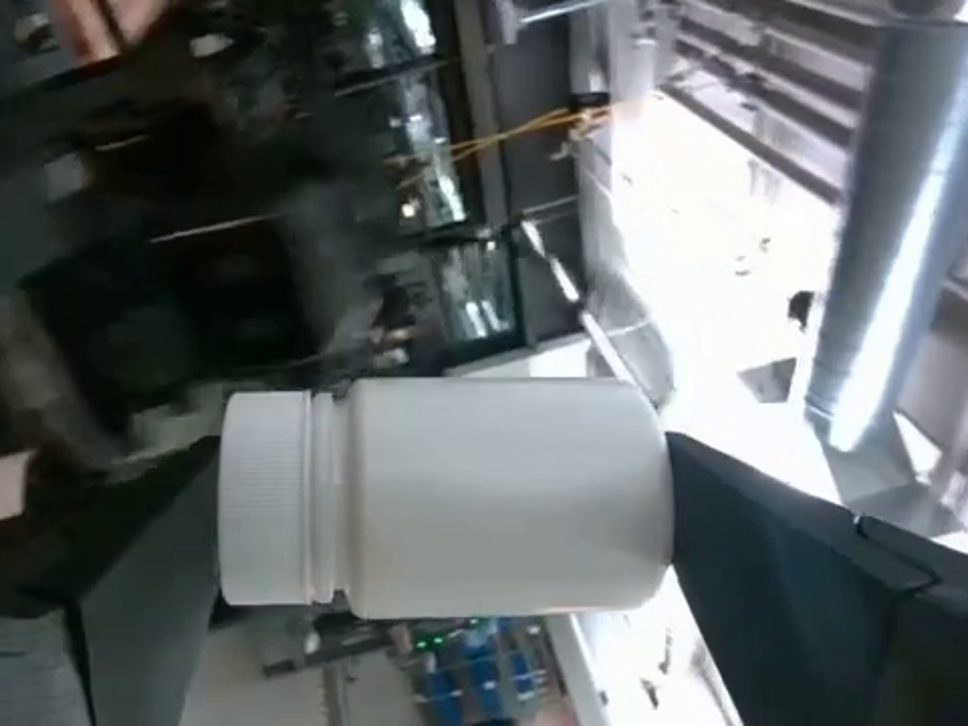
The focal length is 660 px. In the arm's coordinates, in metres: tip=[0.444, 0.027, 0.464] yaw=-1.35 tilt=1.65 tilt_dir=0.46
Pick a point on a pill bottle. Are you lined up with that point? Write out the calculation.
Pill bottle: at (450, 501)
Spot straight below the gripper: (460, 471)
Gap right in the image ≈ 0.000 m
Gap up in the image ≈ -0.012 m
Image right, in the arm's axes = (cos(yaw), sin(yaw)) = (cos(-1.35), sin(-1.35)) = (0.219, -0.976)
Image up, in the arm's axes = (-sin(yaw), cos(yaw)) = (0.976, 0.219)
Move = gap right × image right + gap up × image up = 0.000 × (0.219, -0.976) + (-0.012) × (0.976, 0.219) = (-0.012, -0.003) m
Target = tip + move = (0.444, 0.027) + (-0.012, -0.003) = (0.432, 0.024) m
Distance to move = √((-0.012)² + (-0.003)²) = 0.012 m
Lined up (within 0.02 m)? 0.012 < 0.02, so yes
